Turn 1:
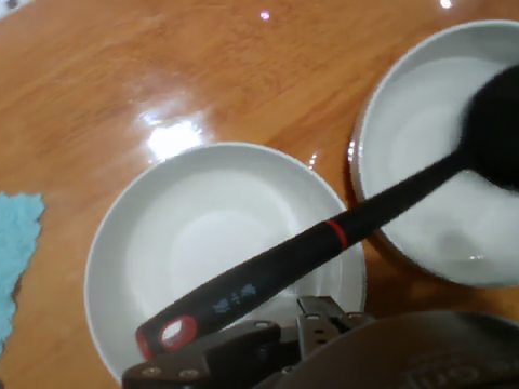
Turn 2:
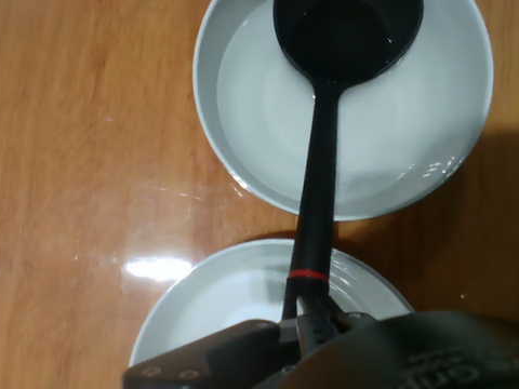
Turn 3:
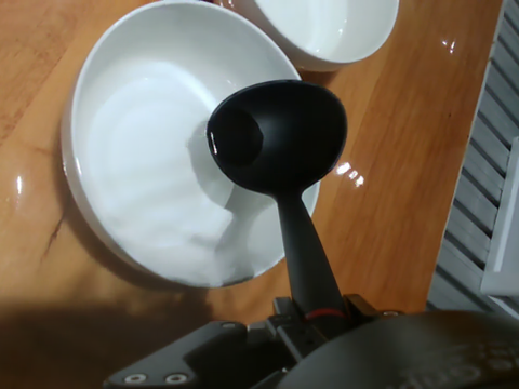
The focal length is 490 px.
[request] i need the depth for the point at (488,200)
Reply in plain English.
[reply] Around 0.642 metres.
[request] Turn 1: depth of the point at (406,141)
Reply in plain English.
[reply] Depth: 0.396 metres.
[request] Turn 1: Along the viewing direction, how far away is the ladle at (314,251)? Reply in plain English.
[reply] Estimated at 0.281 metres.
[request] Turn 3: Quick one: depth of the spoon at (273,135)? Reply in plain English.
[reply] Looks like 0.287 metres.
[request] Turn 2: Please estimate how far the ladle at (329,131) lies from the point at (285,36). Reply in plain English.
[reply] Straight line: 0.078 metres.
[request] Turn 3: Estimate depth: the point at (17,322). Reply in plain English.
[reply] Depth: 0.304 metres.
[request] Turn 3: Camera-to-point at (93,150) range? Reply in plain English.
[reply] Maybe 0.330 metres.
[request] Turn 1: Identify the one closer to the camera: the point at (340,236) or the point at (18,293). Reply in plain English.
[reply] The closer one is the point at (340,236).
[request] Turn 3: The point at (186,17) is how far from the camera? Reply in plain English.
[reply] 0.322 metres, roughly.
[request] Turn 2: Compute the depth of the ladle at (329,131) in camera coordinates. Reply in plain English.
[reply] It's 0.310 metres away.
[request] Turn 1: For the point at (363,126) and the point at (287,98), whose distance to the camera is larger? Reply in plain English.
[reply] It would be the point at (287,98).
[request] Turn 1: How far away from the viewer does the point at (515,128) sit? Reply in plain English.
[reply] That's 0.380 metres.
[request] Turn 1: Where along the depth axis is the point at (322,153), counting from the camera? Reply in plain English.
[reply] It's about 0.407 metres away.
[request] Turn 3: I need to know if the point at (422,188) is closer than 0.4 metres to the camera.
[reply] no
